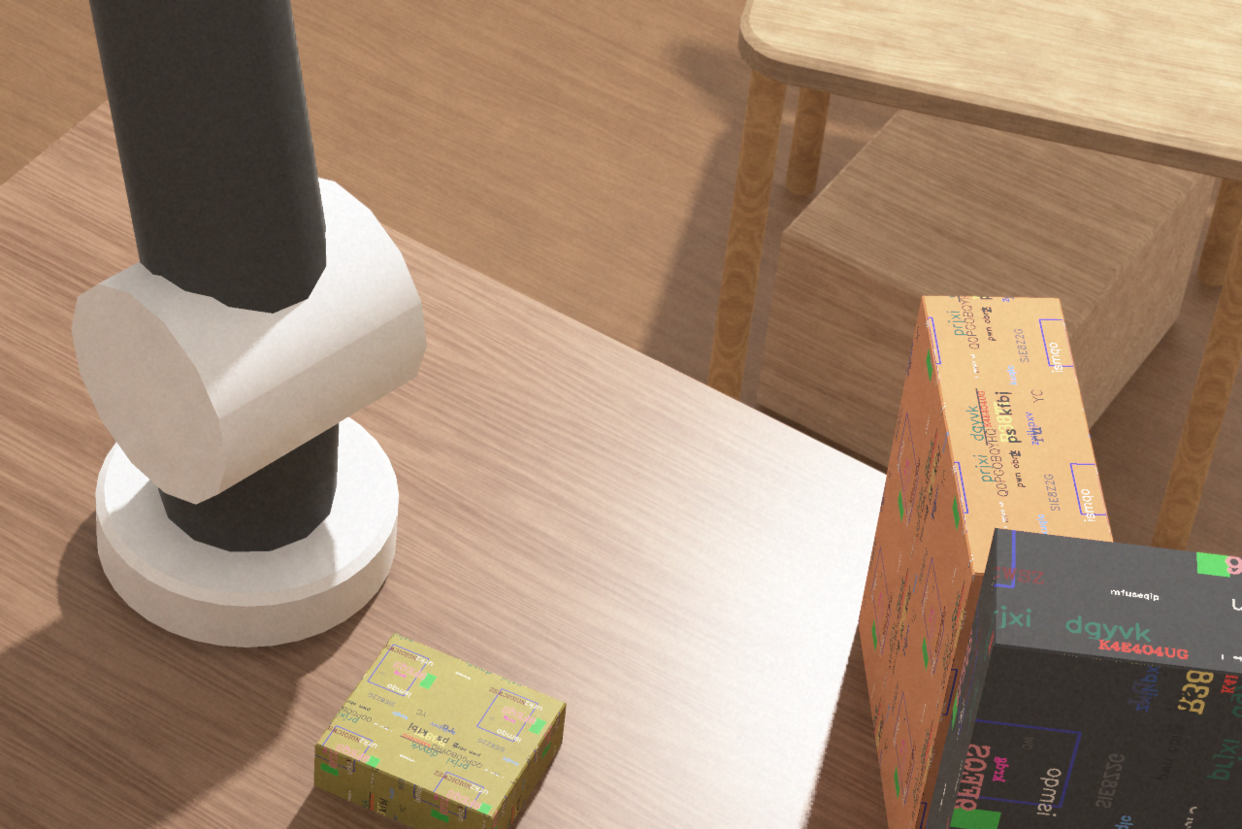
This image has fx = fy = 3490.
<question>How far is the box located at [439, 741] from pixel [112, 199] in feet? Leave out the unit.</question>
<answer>1.3</answer>
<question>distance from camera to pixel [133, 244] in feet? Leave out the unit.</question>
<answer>5.7</answer>
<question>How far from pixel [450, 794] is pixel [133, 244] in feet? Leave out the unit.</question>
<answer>1.3</answer>
